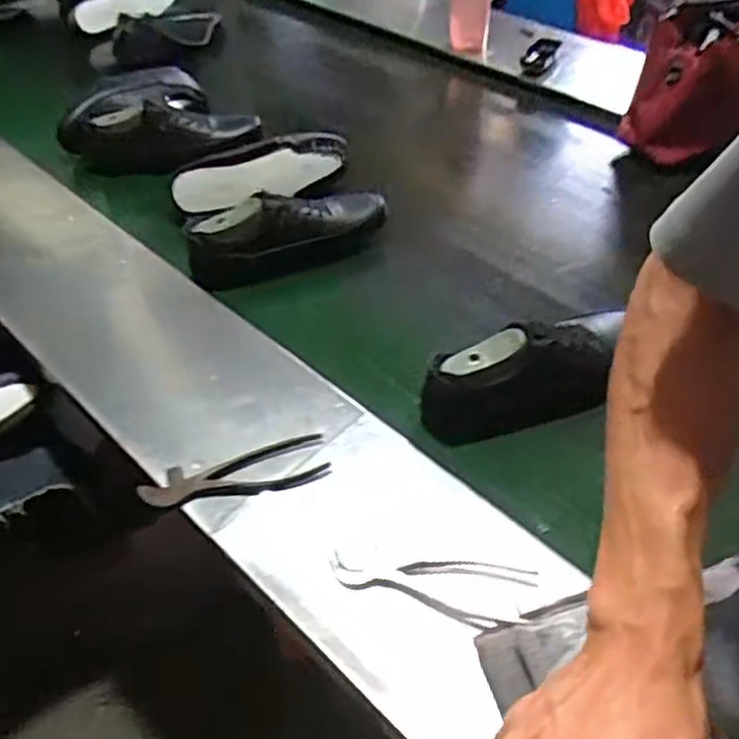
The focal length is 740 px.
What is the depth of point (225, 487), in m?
0.780
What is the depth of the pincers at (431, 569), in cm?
68.8
